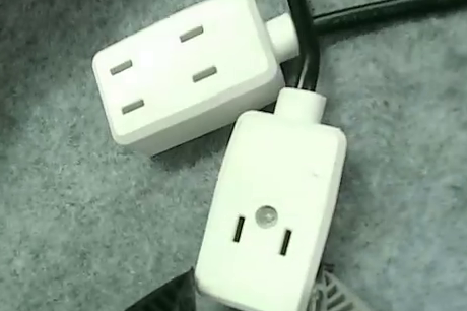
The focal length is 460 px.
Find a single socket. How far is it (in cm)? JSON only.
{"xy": [272, 219], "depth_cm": 11.1}
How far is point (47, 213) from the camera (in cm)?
15.9
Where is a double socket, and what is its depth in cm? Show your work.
Location: (188, 66)
Endpoints: (105, 110), (293, 29)
Size in pixels = sqrt((293 - 105)^2 + (110 - 29)^2) = 205 px
Real size ≈ 5.3 cm
Distance from the camera = focal length * real size / size in pixels = 460 * 5.3 / 205 = 11.9 cm
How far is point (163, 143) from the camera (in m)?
0.128
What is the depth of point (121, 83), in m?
0.122
